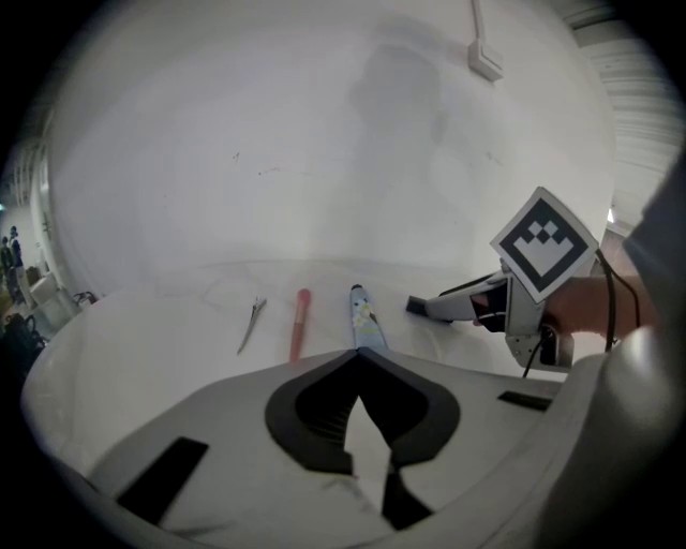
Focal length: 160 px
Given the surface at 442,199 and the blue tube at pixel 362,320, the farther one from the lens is the surface at 442,199.
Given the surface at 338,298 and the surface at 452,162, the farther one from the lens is the surface at 452,162.
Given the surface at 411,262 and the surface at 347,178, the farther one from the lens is the surface at 411,262.
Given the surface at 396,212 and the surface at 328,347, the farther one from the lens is the surface at 396,212.
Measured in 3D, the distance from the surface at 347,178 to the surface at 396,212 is 4.8 inches.
